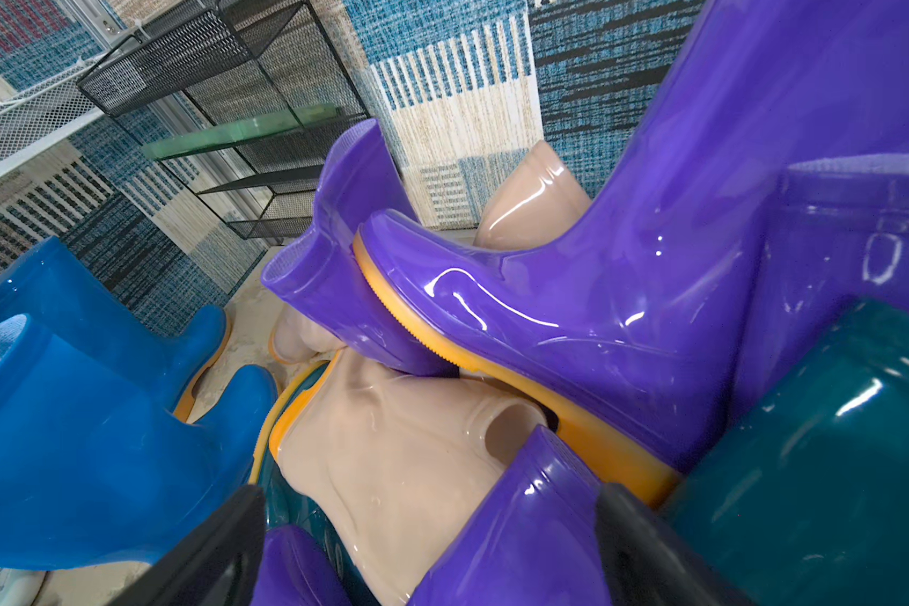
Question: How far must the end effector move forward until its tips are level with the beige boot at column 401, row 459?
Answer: Roughly 5.5 in ahead of the tips.

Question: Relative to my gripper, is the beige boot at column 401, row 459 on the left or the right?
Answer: Left, that's it.

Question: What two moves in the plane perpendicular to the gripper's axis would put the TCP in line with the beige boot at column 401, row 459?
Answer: You'd move 1.0 in left and 5.5 in down.

